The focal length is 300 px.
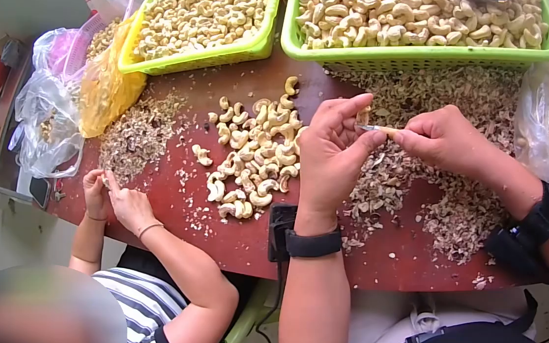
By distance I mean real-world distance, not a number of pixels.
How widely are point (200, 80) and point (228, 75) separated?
6.0 centimetres

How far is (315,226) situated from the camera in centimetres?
29.2

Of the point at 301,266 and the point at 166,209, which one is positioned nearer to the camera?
the point at 301,266

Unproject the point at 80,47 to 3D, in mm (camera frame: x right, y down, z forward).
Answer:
(-588, -344, 708)

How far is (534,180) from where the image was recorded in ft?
0.702

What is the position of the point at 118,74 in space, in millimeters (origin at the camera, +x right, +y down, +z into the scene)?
(-314, -182, 522)

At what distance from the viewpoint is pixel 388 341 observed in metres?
0.352

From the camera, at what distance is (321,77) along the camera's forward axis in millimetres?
420

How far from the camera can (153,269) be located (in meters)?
0.510

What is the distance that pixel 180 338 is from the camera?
341 mm

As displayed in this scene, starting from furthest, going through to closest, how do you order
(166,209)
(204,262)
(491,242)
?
(166,209), (204,262), (491,242)

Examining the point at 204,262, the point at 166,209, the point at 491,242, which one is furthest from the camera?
the point at 166,209

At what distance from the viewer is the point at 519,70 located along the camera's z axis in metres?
0.274

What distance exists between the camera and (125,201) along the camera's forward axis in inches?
16.11

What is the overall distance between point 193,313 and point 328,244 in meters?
0.216

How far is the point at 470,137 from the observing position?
0.788ft

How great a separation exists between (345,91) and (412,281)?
0.267m

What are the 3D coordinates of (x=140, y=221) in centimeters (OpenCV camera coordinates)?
(-19.3, 7.5, 40.0)

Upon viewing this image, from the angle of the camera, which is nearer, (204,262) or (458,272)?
(458,272)

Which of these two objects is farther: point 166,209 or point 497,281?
point 166,209

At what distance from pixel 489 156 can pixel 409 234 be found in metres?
0.133

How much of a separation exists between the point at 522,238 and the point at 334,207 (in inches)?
8.27

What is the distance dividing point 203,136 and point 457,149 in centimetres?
36.8
